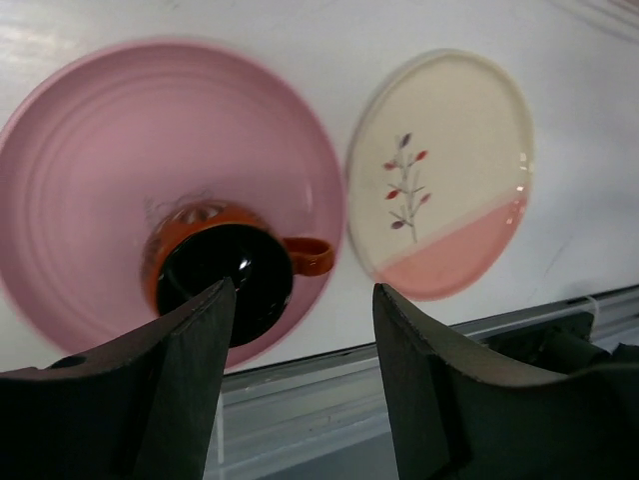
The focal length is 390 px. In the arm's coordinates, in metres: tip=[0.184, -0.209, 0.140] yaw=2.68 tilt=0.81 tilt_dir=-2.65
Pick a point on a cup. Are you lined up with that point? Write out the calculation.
Cup: at (210, 240)
Spot straight below the gripper: (239, 246)
Gap right in the image ≈ -0.016 m
Gap up in the image ≈ 0.005 m
Image right, in the arm's axes = (cos(yaw), sin(yaw)) = (cos(2.68), sin(2.68)) = (-0.895, 0.445)
Image up, in the arm's axes = (-sin(yaw), cos(yaw)) = (-0.445, -0.895)
Move = gap right * image right + gap up * image up = -0.016 * (-0.895, 0.445) + 0.005 * (-0.445, -0.895) = (0.012, -0.012) m
Target = tip + move = (0.184, -0.209) + (0.012, -0.012) = (0.196, -0.221) m
Length of the move = sqrt(0.012^2 + (-0.012)^2) = 0.017 m
Lined up (within 0.02 m)? 0.017 < 0.02, so yes
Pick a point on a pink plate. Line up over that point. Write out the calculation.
Pink plate: at (150, 125)
Spot straight below the gripper: (239, 246)
Gap right in the image ≈ -0.032 m
Gap up in the image ≈ 0.062 m
Image right, in the arm's axes = (cos(yaw), sin(yaw)) = (cos(2.68), sin(2.68)) = (-0.895, 0.445)
Image up, in the arm's axes = (-sin(yaw), cos(yaw)) = (-0.445, -0.895)
Move = gap right * image right + gap up * image up = -0.032 * (-0.895, 0.445) + 0.062 * (-0.445, -0.895) = (0.001, -0.070) m
Target = tip + move = (0.184, -0.209) + (0.001, -0.070) = (0.185, -0.279) m
Length of the move = sqrt(0.001^2 + (-0.070)^2) = 0.070 m
Lined up already (within 0.02 m)? 0.070 >= 0.02, so no
